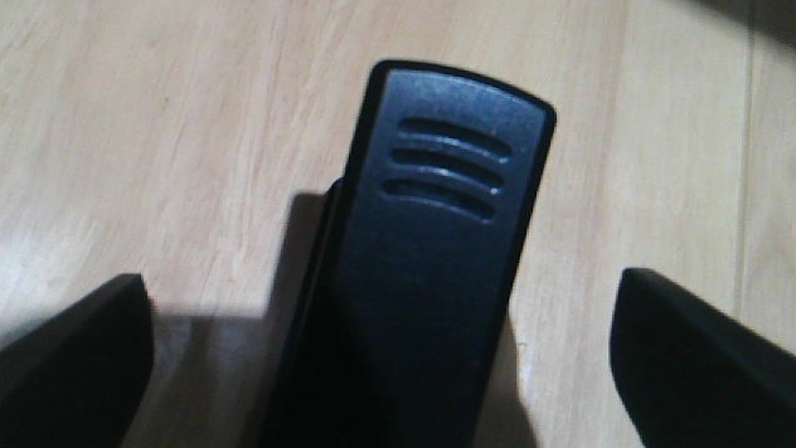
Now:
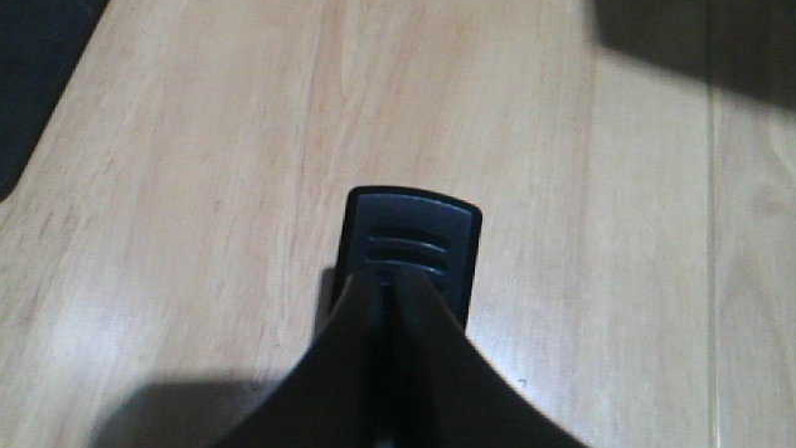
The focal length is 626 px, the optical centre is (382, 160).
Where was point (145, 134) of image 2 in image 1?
[77, 4]
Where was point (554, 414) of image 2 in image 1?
[557, 386]
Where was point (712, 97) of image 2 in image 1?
[753, 44]
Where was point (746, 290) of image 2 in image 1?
[777, 260]
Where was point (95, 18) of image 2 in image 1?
out of view
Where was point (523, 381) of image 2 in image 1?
[523, 345]
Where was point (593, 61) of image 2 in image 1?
out of view
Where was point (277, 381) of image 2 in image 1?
[227, 325]
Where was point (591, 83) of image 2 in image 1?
[623, 11]
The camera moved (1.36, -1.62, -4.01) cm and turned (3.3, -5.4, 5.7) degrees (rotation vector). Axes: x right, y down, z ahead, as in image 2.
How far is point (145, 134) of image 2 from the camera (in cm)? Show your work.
Match in image 1: (77, 4)
Lens distortion: small
Corrected for the turn = (77, 4) rotated by (-3.3, 5.4, -5.7) degrees = (138, 74)
Disparity in y = 74 - 134 = -60 px
Pixels from centre = 74 - 160 = -86 px
Depth = (focal length * move down - pixels from centre * move ahead) / disparity = (626 * (-1.62) - (-86) * (-4.01)) / (-60) = (-1014.12 - 344.86) / (-60) = -1358.98 / (-60) = 22.6 cm
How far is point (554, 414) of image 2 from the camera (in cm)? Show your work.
Match in image 1: (557, 386)
Lens distortion: small
Corrected for the turn = (557, 386) rotated by (-3.3, 5.4, -5.7) degrees = (652, 413)
Disparity in x = 652 - 554 = 98 px
Pixels from centre = 652 - 382 = 270 px
Depth = (focal length * move right - pixels from centre * move ahead) / disparity = (626 * 1.36 - 270 * (-4.01)) / 98 = (851.36 - (-1082.7)) / 98 = 1934.06 / 98 = 19.7 cm
